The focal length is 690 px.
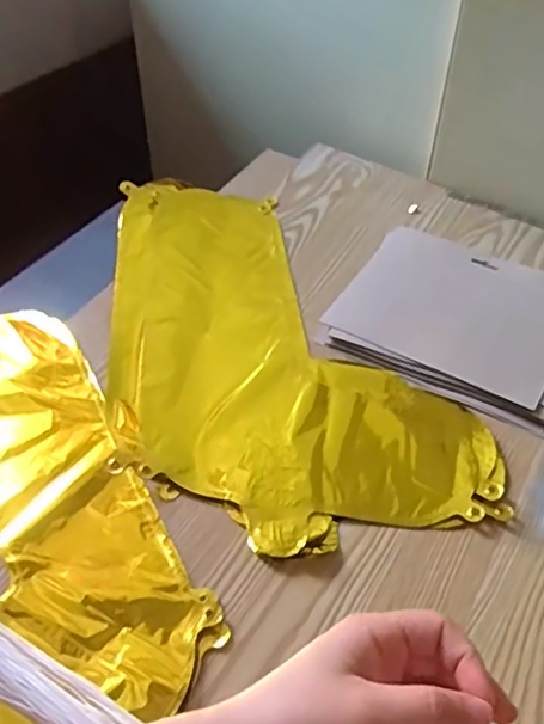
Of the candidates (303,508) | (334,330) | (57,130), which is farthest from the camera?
(57,130)

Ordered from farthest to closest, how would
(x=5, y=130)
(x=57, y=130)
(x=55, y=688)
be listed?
(x=57, y=130), (x=5, y=130), (x=55, y=688)

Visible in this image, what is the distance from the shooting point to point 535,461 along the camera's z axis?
0.518 meters

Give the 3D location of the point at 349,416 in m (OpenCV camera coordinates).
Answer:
(0.062, 0.043, 0.546)

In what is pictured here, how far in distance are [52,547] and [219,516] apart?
113mm

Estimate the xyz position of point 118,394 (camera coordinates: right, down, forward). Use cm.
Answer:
(-12.2, 2.6, 55.0)

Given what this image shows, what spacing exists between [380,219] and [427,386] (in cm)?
24.1

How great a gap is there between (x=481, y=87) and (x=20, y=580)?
61.4 cm

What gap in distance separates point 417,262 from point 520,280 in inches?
3.88

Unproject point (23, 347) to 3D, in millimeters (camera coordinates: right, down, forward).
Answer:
(-217, -13, 607)

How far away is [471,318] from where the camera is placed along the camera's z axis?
0.628 metres

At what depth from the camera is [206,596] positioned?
43.7cm

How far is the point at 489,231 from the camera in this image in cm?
73.1

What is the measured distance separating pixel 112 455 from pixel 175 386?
81 mm

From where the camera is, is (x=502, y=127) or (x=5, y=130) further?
(x=5, y=130)

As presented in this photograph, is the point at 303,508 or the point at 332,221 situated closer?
the point at 303,508

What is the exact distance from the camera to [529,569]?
45.6 cm

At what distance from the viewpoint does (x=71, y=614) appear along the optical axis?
0.426m

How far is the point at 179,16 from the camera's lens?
986mm

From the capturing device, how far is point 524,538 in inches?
18.59

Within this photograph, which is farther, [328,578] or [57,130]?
[57,130]

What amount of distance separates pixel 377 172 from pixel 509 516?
1.502 ft

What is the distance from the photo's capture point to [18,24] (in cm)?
113.2
